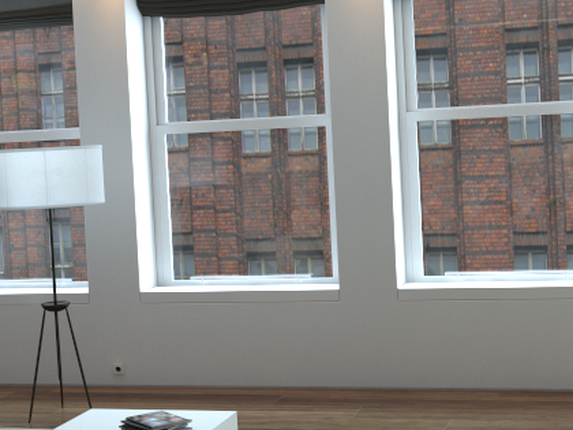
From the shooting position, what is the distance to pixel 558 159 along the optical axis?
26.3 ft

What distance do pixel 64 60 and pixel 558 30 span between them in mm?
3599

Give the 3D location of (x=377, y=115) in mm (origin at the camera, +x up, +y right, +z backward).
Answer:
(661, 600, -7997)

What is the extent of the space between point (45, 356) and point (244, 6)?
2.91 meters

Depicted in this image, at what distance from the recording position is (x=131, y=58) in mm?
8522

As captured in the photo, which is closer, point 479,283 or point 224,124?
point 479,283

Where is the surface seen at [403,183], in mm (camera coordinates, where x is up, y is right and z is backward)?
(217, 801, -8318)

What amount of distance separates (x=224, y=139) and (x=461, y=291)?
2.03 meters

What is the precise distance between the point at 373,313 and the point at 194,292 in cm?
127

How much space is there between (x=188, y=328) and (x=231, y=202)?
3.10 ft

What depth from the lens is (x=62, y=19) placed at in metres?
8.81

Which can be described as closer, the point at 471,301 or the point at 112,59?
the point at 471,301

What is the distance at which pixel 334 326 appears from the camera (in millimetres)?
8186

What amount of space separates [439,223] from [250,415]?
188 centimetres

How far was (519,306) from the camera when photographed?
25.7ft

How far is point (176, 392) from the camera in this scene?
27.5 ft

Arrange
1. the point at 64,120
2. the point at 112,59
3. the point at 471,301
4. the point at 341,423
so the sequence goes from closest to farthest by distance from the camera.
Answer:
the point at 341,423 → the point at 471,301 → the point at 112,59 → the point at 64,120

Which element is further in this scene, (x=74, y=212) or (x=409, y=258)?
(x=74, y=212)

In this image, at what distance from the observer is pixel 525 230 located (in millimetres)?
8123

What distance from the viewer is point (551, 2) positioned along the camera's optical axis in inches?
315

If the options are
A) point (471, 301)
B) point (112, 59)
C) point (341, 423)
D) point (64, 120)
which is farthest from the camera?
point (64, 120)

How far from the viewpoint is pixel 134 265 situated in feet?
28.1

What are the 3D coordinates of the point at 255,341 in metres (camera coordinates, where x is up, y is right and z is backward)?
(-0.87, -0.21, -8.35)
